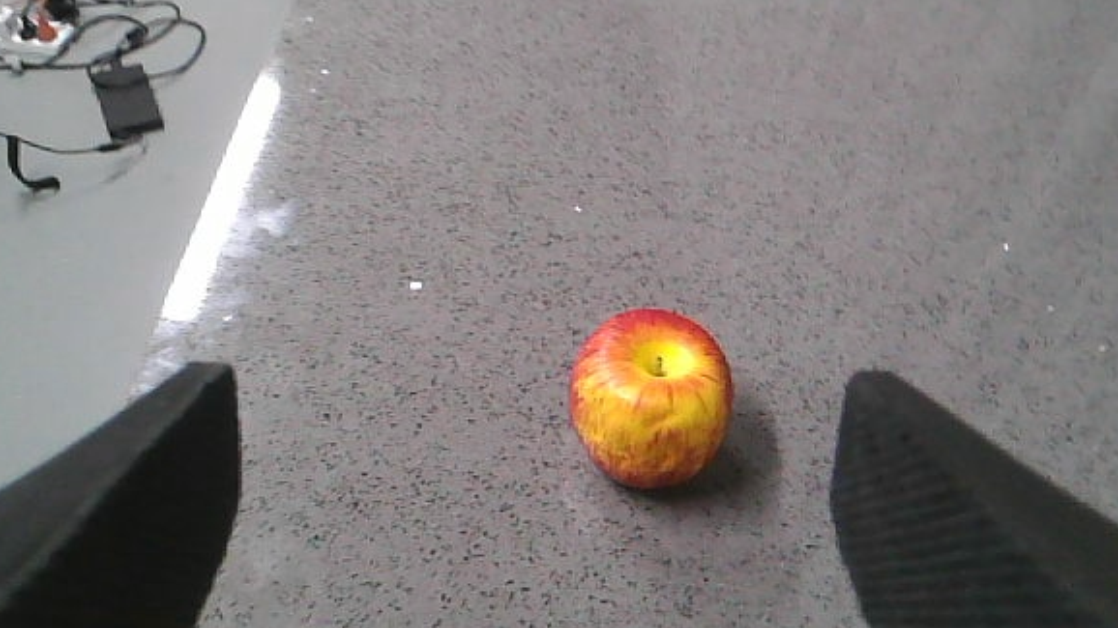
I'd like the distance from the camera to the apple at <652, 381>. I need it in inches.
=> That's 16.0 inches.
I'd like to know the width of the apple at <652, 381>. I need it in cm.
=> Just about 7.0 centimeters.
